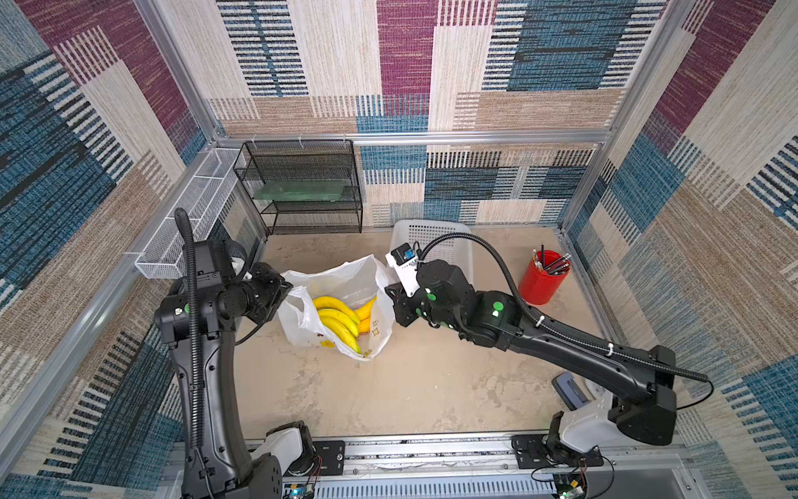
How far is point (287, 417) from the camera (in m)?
0.812
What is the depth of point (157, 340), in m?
0.735
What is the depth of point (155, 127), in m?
0.735
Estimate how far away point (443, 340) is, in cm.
93.6
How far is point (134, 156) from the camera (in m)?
0.673
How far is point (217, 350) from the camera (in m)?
0.393
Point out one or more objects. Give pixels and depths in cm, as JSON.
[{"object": "black wire shelf rack", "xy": [301, 172], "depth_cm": 119.7}, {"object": "green board on shelf", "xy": [303, 191], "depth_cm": 96.3}]
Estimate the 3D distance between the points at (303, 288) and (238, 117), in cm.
59.7
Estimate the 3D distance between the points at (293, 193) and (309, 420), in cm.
64.0
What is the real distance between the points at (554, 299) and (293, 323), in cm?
80.5
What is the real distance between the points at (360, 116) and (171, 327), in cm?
75.0
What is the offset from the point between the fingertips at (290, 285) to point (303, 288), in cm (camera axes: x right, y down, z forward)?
2.8, 0.7, -0.3
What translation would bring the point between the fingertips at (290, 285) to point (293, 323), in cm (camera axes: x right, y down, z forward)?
-0.2, 8.5, 2.3
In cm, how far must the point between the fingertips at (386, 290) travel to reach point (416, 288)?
10.2
